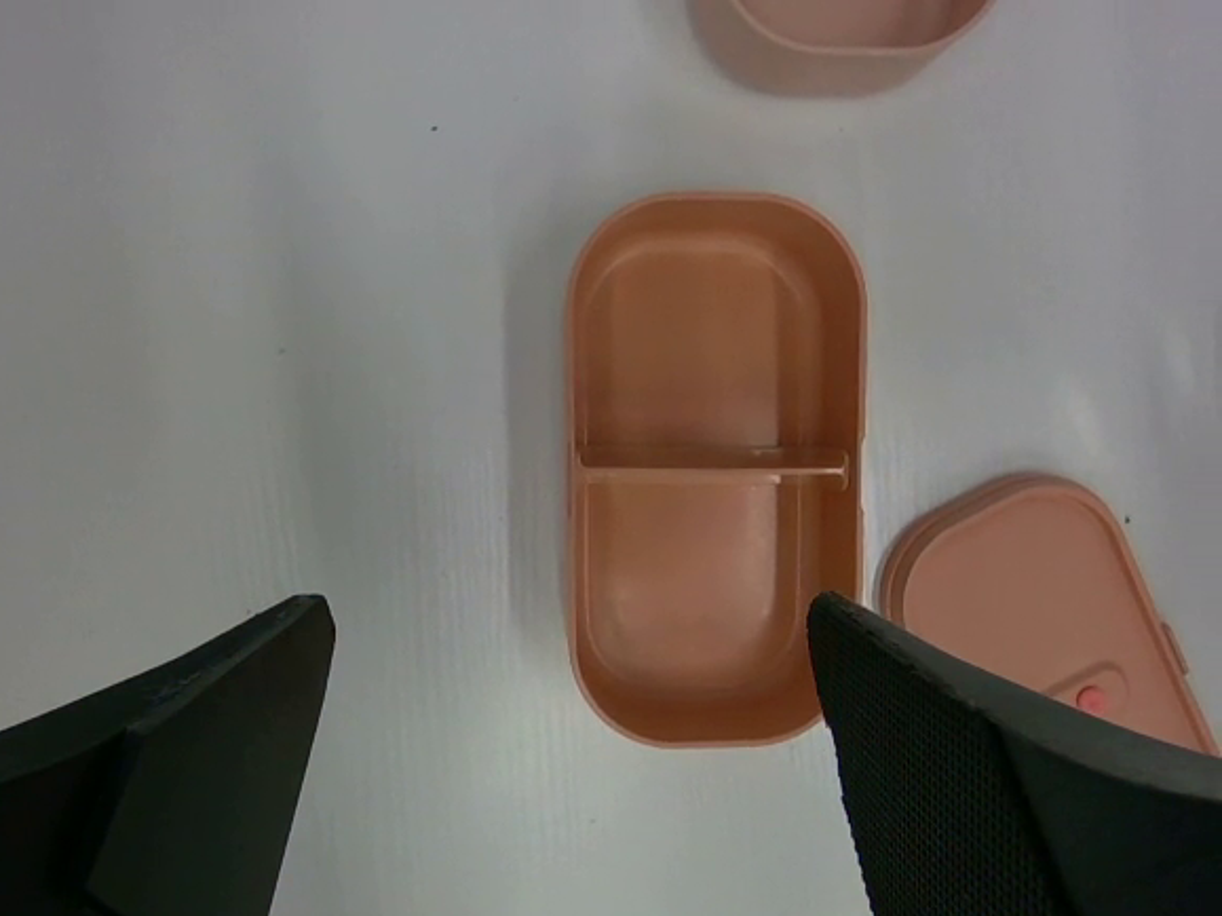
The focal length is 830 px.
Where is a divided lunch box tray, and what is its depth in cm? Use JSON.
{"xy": [716, 317], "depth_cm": 31.3}
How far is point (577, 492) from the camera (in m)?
0.288
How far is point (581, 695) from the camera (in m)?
0.326
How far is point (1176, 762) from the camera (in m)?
0.074
